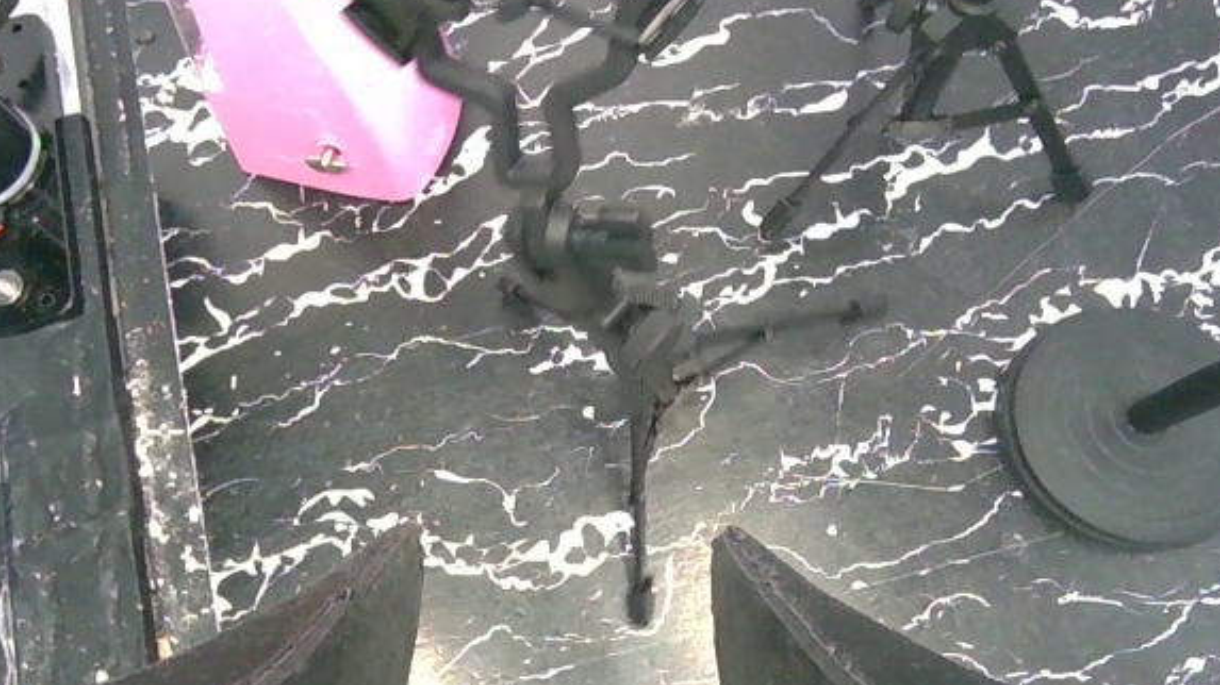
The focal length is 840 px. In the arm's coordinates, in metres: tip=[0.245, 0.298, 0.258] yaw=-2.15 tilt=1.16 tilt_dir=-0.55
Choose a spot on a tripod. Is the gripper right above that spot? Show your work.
Tripod: at (950, 18)
Where the gripper would land: (601, 634)
Offset right in the image ~ 0.149 m
Offset up in the image ~ 0.238 m
Image right, in the arm's axes = (cos(yaw), sin(yaw)) = (cos(-2.15), sin(-2.15)) = (-0.547, -0.837)
Image up, in the arm's axes = (-sin(yaw), cos(yaw)) = (0.837, -0.547)
Move = offset right * image right + offset up * image up = 0.149 * (-0.547, -0.837) + 0.238 * (0.837, -0.547) = (0.118, -0.255) m
Target = tip + move = (0.245, 0.298) + (0.118, -0.255) = (0.363, 0.043) m
Length of the move = sqrt(0.118**2 + (-0.255)**2) = 0.281 m
Lined up (within 0.02 m)? 0.281 >= 0.02, so no
